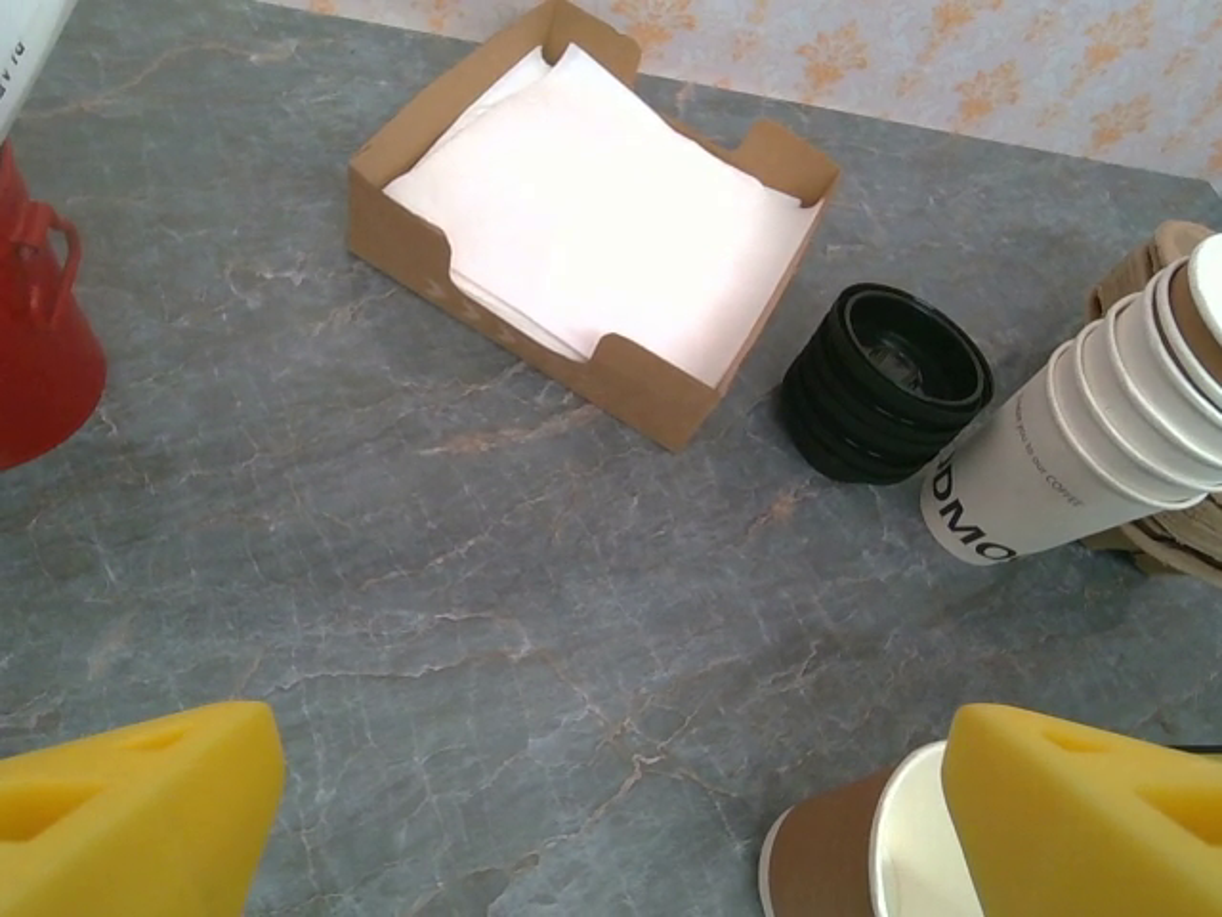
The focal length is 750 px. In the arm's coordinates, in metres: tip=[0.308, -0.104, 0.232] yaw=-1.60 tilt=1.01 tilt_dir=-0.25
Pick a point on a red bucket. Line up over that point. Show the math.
Red bucket: pixel (52, 363)
Going straight down, the gripper lands at: (427, 838)
Error right in the image ≈ -0.160 m
Error up in the image ≈ 0.153 m
Image right, in the arm's axes = (cos(yaw), sin(yaw)) = (cos(-1.60), sin(-1.60)) = (-0.029, -1.000)
Image up, in the arm's axes = (-sin(yaw), cos(yaw)) = (1.000, -0.029)
Move = error right × image right + error up × image up = -0.160 × (-0.029, -1.000) + 0.153 × (1.000, -0.029) = (0.158, 0.156) m
Target = tip + move = (0.308, -0.104) + (0.158, 0.156) = (0.466, 0.052) m
Distance to move = √(0.158² + 0.156²) = 0.222 m
Already lined up (within 0.02 m)? 0.222 ≥ 0.02, so no
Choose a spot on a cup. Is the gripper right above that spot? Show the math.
Cup: pixel (1020, 491)
Going straight down, the gripper lands at: (427, 838)
Error right in the image ≈ 0.251 m
Error up in the image ≈ 0.146 m
Image right, in the arm's axes = (cos(yaw), sin(yaw)) = (cos(-1.60), sin(-1.60)) = (-0.029, -1.000)
Image up, in the arm's axes = (-sin(yaw), cos(yaw)) = (1.000, -0.029)
Move = error right × image right + error up × image up = 0.251 × (-0.029, -1.000) + 0.146 × (1.000, -0.029) = (0.139, -0.255) m
Target = tip + move = (0.308, -0.104) + (0.139, -0.255) = (0.447, -0.359) m
Distance to move = √(0.139² + (-0.255)²) = 0.290 m
Lined up (within 0.02 m)? 0.290 ≥ 0.02, so no
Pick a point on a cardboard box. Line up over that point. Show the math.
Cardboard box: pixel (625, 381)
Going straight down, the gripper lands at: (427, 838)
Error right in the image ≈ 0.069 m
Error up in the image ≈ 0.198 m
Image right, in the arm's axes = (cos(yaw), sin(yaw)) = (cos(-1.60), sin(-1.60)) = (-0.029, -1.000)
Image up, in the arm's axes = (-sin(yaw), cos(yaw)) = (1.000, -0.029)
Move = error right × image right + error up × image up = 0.069 × (-0.029, -1.000) + 0.198 × (1.000, -0.029) = (0.196, -0.075) m
Target = tip + move = (0.308, -0.104) + (0.196, -0.075) = (0.504, -0.179) m
Distance to move = √(0.196² + (-0.075)²) = 0.210 m
Already lined up (within 0.02 m)? 0.210 ≥ 0.02, so no
